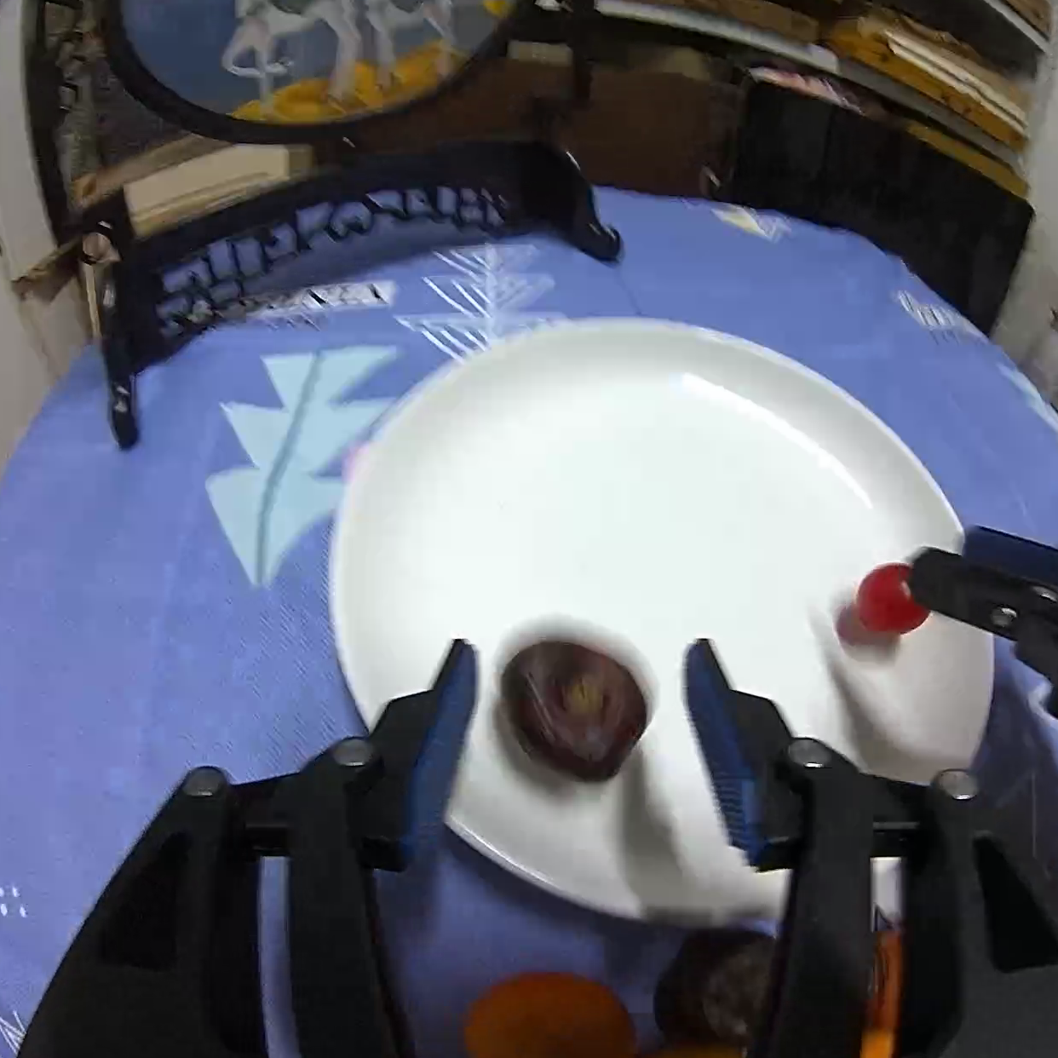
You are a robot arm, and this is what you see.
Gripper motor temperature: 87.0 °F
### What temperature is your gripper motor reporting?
87.0 °F

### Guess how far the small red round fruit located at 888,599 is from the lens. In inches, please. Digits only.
6.8

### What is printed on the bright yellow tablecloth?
The tablecloth is actually blue, and it has tree-like shapes printed on it in pale blue and white.

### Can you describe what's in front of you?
My gripper is open over a dark, roundish object on a white plate, with a small red ball-like object near the plate's right edge, all on a blue patterned tablecloth.

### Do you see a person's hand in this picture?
No, there isn't one.

